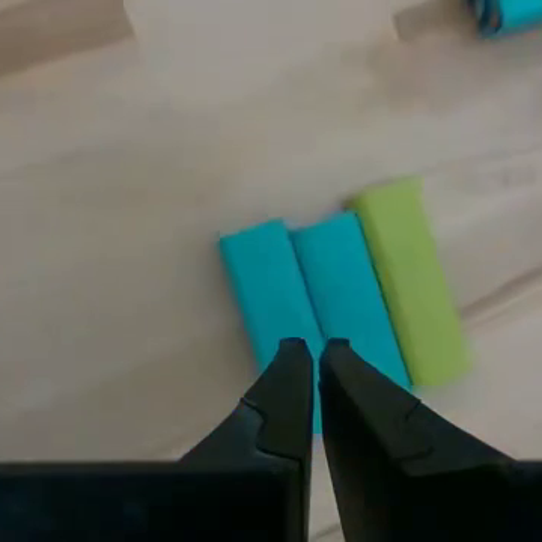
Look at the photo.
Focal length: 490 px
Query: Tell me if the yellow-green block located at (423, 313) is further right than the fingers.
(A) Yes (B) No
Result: (A) Yes
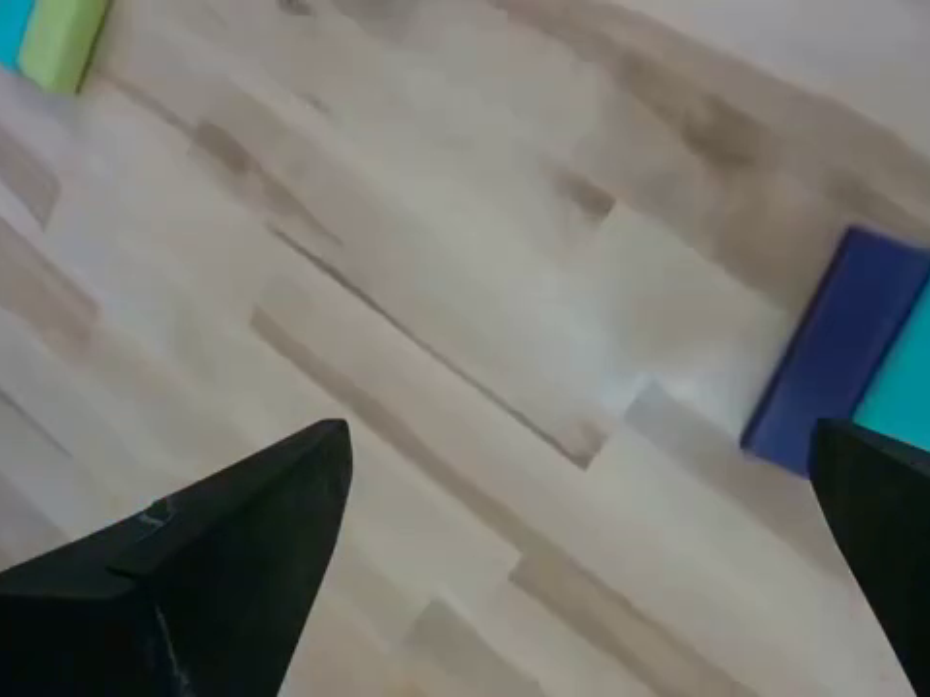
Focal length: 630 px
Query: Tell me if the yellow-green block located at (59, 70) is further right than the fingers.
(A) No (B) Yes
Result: (A) No
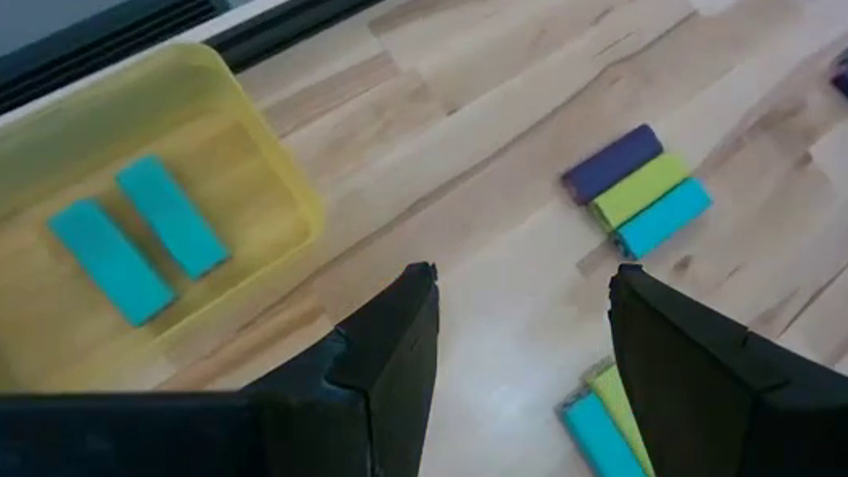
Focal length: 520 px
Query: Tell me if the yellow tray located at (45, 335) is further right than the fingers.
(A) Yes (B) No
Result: (B) No
